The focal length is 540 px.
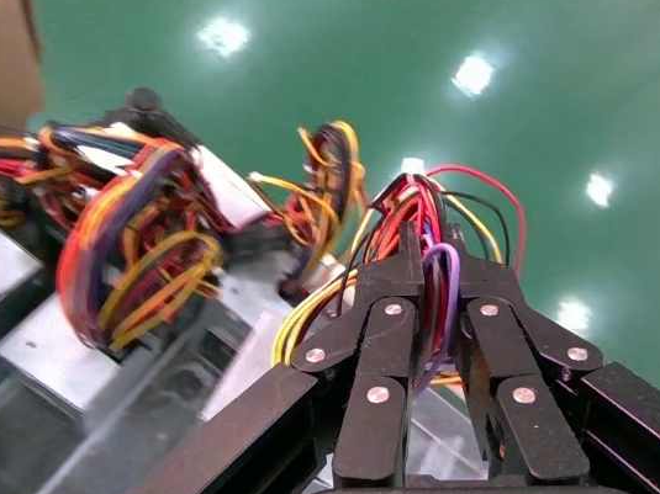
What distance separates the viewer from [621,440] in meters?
0.086

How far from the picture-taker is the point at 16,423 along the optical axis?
46.4cm

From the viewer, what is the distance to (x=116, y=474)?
1.527ft

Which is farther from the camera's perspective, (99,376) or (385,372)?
(99,376)

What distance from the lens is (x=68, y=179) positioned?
367 mm

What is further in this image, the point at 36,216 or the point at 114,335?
the point at 36,216

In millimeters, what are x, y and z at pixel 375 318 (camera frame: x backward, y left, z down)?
(-113, -10, 15)

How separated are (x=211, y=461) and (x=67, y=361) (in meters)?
0.319

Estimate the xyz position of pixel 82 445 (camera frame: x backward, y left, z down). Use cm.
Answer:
(-46.9, 20.1, 16.3)

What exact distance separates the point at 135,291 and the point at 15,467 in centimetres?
22.2

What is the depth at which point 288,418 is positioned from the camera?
0.296ft

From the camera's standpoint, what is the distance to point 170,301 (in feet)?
1.164

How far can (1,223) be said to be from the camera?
1.479 feet

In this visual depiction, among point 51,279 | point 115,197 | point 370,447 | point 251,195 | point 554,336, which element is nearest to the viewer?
point 370,447

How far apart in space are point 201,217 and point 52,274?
11.2cm

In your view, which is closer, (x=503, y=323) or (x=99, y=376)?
(x=503, y=323)

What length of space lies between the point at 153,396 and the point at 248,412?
439mm

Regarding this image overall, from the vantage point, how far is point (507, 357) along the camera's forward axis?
0.315ft

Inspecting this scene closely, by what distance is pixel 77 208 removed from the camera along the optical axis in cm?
38.6

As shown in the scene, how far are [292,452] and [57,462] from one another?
0.449m

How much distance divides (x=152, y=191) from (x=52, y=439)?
26.4 centimetres

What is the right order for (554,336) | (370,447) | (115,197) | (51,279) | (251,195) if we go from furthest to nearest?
(251,195), (51,279), (115,197), (554,336), (370,447)

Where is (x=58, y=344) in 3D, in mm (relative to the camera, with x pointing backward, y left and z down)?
(-364, 171, 62)
